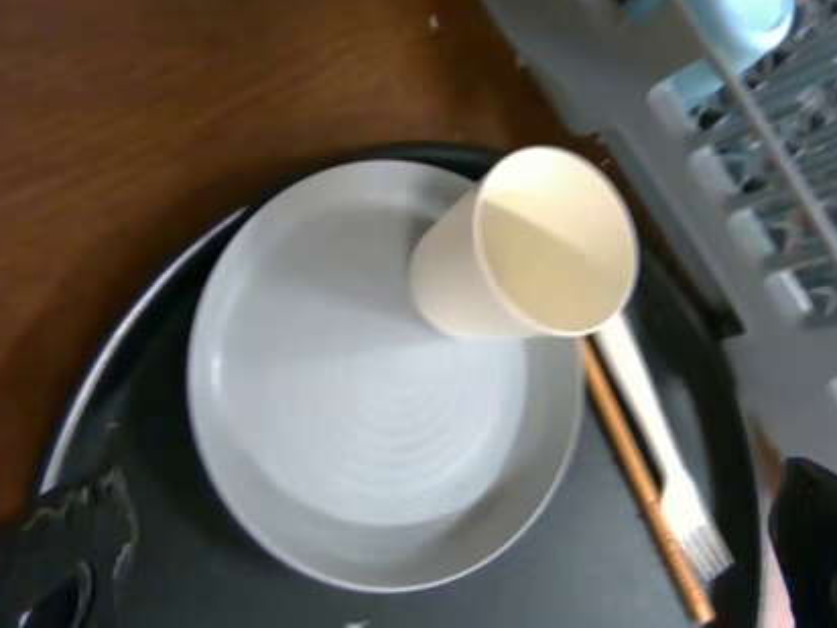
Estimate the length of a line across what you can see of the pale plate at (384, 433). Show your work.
Physical size ~ 18.5 cm
Edges: (261, 211), (489, 560)
Size in the image = sqrt((489 - 261)**2 + (560 - 211)**2) = 417 px
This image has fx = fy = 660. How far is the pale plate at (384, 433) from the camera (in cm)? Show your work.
Depth = focal length * physical size / size in the image = 660 * 18.5 / 417 = 29.3 cm
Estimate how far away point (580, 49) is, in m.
0.358
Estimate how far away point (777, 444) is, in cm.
41.8
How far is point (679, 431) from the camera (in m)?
0.382
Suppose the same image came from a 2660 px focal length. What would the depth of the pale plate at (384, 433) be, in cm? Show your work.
Depth = focal length * physical size / size in the image = 2660 * 18.5 / 417 = 118.0 cm
